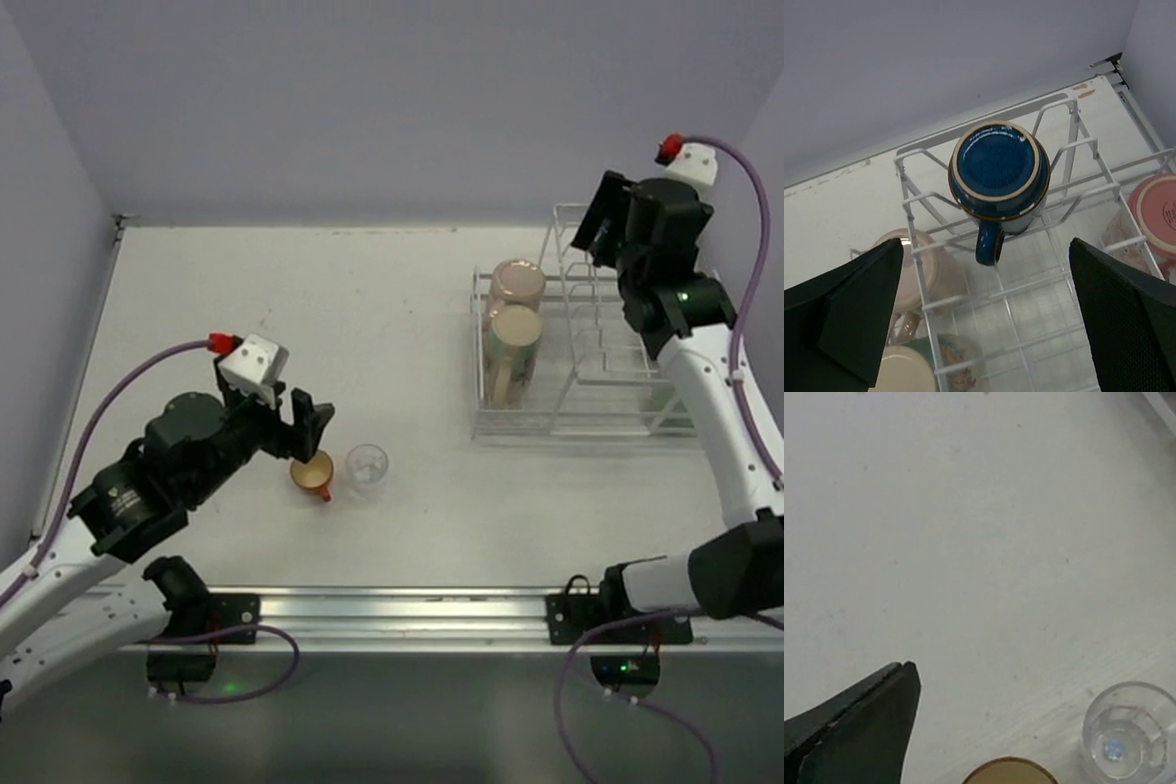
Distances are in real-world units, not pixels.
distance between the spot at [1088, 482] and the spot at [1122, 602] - 0.112 m
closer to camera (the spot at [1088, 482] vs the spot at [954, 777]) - the spot at [954, 777]
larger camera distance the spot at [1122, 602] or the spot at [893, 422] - the spot at [893, 422]
